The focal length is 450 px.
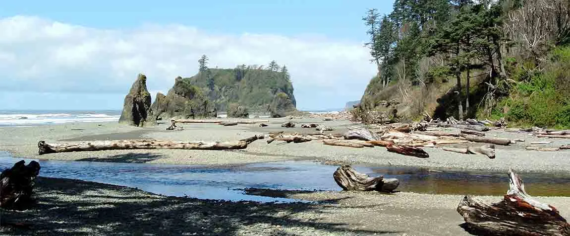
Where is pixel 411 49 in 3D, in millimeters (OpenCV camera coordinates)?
(16359, -8870, 58031)

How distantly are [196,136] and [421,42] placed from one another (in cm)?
3551

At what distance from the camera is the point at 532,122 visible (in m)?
30.0

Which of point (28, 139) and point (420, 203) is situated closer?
point (420, 203)

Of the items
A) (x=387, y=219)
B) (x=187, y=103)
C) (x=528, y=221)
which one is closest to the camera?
(x=528, y=221)

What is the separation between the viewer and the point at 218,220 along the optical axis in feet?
25.7

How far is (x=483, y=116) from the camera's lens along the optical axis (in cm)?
3509

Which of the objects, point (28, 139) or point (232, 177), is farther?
point (28, 139)

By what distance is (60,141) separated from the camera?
25.1 metres

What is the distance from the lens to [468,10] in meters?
36.5

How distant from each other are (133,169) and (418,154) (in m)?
10.9

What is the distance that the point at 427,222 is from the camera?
7711 mm

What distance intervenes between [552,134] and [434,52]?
52.1 ft

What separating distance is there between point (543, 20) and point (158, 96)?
172ft

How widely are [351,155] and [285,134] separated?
6.95m

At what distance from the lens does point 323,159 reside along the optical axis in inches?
723

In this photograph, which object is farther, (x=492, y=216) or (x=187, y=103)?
(x=187, y=103)

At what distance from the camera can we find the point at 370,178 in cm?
1112

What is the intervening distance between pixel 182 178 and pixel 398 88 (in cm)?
4445

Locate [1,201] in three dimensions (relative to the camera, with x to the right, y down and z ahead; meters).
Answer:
(-4.91, 1.44, 7.76)

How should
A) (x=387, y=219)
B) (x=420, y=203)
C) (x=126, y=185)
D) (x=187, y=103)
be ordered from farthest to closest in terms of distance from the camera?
1. (x=187, y=103)
2. (x=126, y=185)
3. (x=420, y=203)
4. (x=387, y=219)

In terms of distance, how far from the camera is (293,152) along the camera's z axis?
810 inches

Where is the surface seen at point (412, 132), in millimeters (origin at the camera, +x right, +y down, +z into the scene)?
(7311, 855, 25734)
